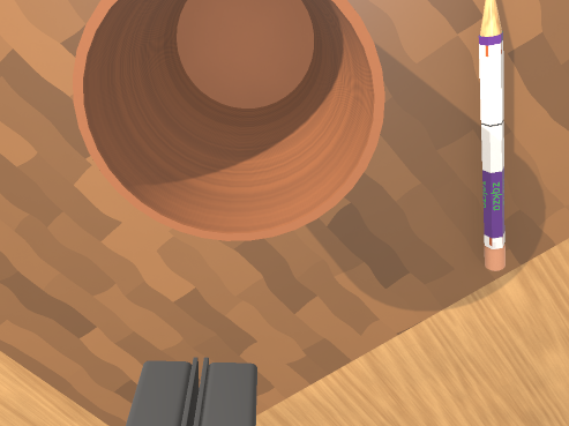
Which is nearer the gripper, the pencil @ [492, 132] or the cup @ [229, 91]? Format: JSON

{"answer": "cup"}

What distance along the pointing axis separates the jaws from the point at [373, 395]? Answer in meters. Format: JSON

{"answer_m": 0.181}

How far across, left or right, is the point at [373, 395] from the jaws? Answer in meters. Format: JSON Use signs: + is right.

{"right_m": 0.075}

